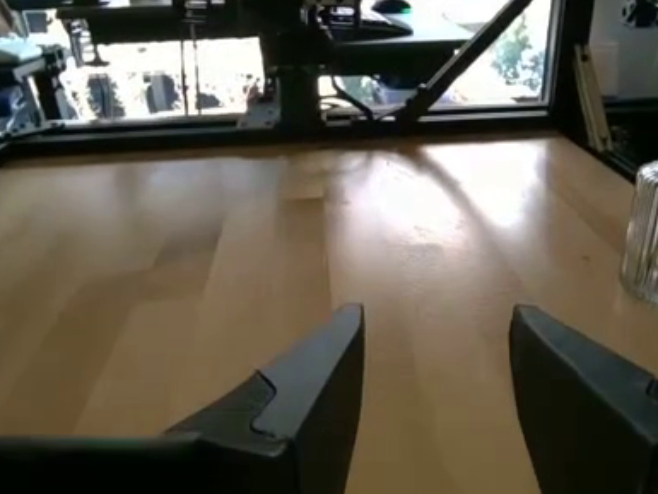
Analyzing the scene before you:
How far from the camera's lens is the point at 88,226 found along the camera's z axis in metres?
0.540

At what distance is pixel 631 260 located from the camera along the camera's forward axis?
0.382m

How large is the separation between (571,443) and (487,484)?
208mm

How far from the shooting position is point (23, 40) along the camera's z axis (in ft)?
6.991

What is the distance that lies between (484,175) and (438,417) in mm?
370

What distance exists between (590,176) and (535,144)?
11.8 centimetres

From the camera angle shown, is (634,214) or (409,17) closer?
(634,214)

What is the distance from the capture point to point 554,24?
70.0cm

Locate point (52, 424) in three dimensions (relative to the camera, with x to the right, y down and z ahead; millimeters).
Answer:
(-147, 95, 316)

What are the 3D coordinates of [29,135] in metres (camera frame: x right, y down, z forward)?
(-0.382, -0.144, 0.750)

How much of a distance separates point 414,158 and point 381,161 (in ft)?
0.131

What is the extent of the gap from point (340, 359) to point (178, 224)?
1.567 feet

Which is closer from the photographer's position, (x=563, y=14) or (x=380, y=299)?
(x=380, y=299)

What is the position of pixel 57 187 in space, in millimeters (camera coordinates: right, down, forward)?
(-293, -66, 634)

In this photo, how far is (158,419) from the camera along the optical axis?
0.313 metres

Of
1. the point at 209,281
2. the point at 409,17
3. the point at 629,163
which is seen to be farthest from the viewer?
the point at 409,17

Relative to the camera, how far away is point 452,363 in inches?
13.17

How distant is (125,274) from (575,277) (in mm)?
351

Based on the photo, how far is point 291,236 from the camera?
49.8cm

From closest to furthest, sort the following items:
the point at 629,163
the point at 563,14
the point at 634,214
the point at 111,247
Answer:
the point at 634,214, the point at 111,247, the point at 629,163, the point at 563,14

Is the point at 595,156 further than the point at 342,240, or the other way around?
the point at 595,156

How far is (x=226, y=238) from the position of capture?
1.648 feet

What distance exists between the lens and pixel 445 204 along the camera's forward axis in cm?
53.9
